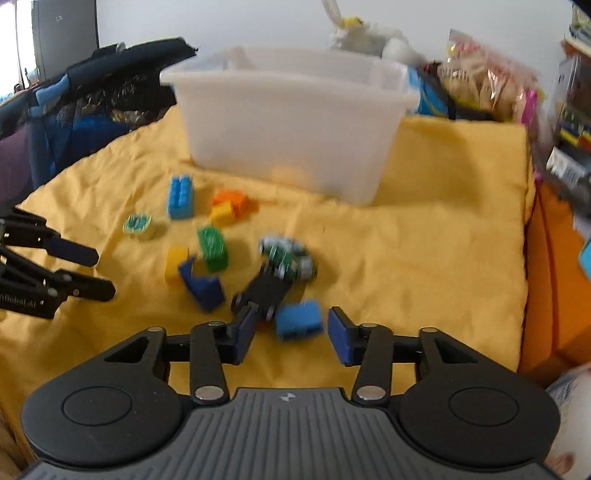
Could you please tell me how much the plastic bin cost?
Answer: I can't tell from the photo.
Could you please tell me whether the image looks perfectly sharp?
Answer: No, the image looks somewhat soft, and the small objects lack fine detail.
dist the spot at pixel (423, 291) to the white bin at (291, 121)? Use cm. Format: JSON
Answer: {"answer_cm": 19.1}
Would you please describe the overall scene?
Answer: A yellow cloth covers a surface holding a translucent white bin and a scatter of small colourful blocks and toy-like items. Black gripper parts reach in from the bottom and the left. Various bags and other belongings are cluttered around the edges.
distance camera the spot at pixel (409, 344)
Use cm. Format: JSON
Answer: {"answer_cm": 8.2}
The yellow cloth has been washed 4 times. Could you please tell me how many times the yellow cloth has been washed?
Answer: The yellow cloth has been washed 4 times.
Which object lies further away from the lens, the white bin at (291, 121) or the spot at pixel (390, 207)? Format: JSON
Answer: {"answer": "spot at pixel (390, 207)"}
